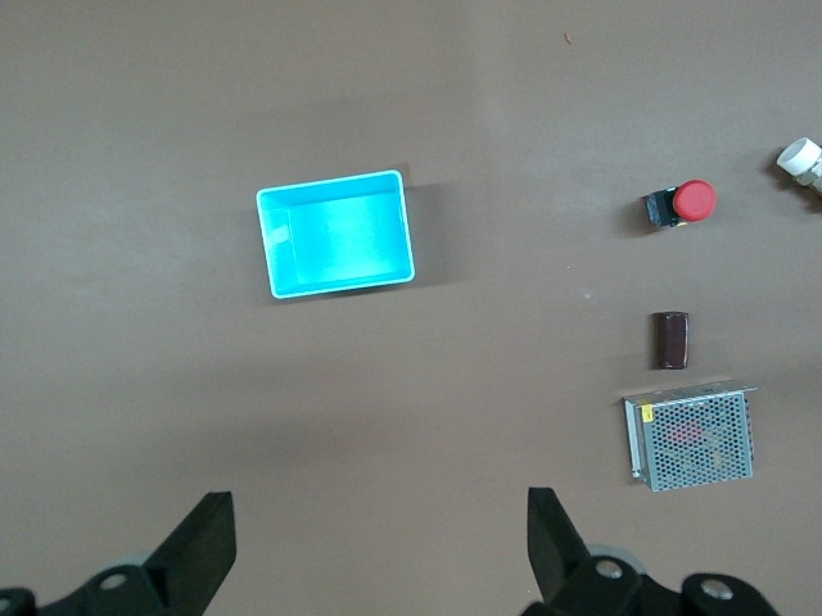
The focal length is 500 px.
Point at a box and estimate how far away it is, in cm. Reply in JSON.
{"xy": [335, 234], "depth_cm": 55.7}
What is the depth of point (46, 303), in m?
0.58
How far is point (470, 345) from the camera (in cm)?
56.8
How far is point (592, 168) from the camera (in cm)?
54.1
